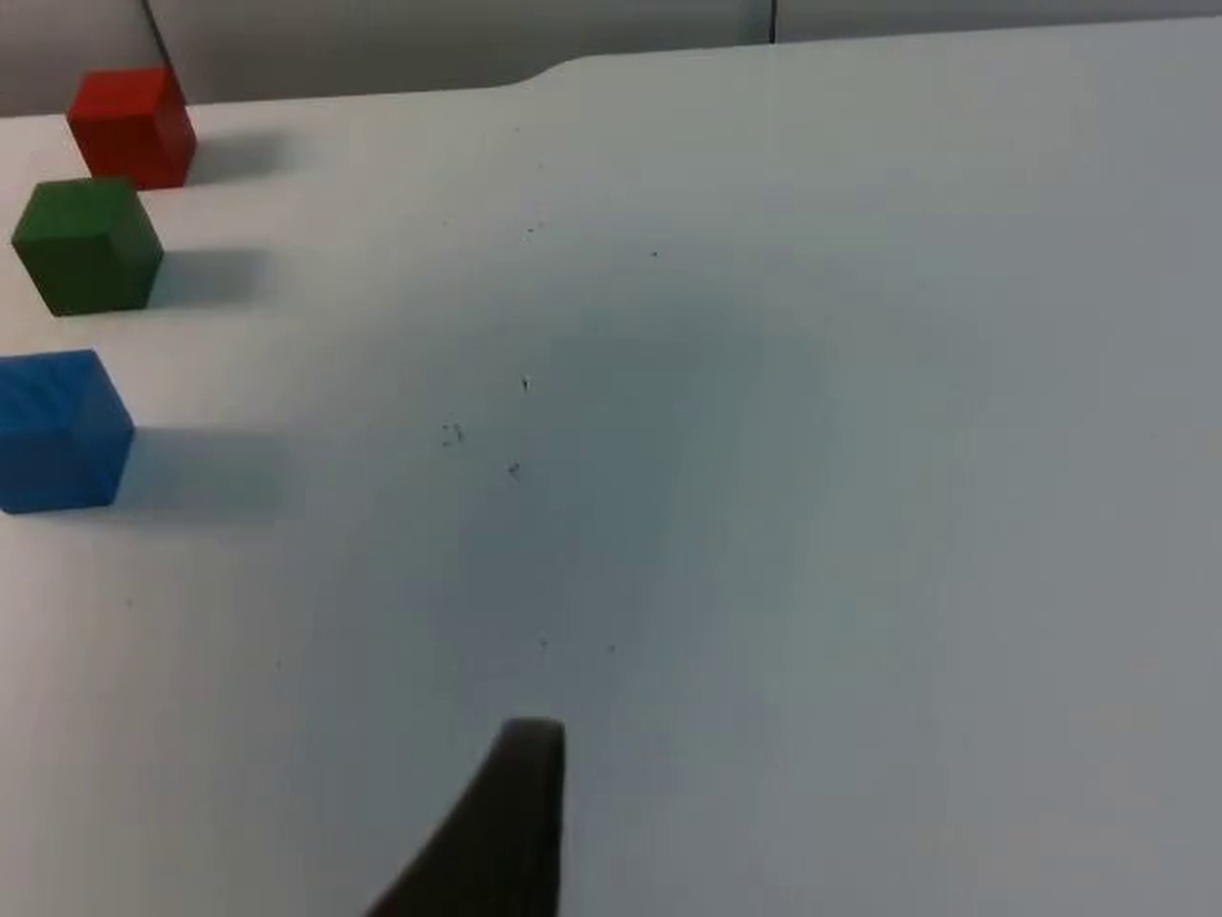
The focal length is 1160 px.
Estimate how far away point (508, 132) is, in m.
0.70
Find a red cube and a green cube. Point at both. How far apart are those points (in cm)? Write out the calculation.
Red cube: at (132, 125), depth ≈ 65.4 cm
Green cube: at (86, 245), depth ≈ 58.0 cm
Gap in the image plane ≈ 8.3 cm
Depth gap = 65.4 − 58.0 = 7.4 cm
Distance = √(gap in the image plane² + depth gap²) = √(8.3² + 7.4²) = 11.1 cm
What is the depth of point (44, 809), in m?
0.43
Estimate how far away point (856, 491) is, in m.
0.50
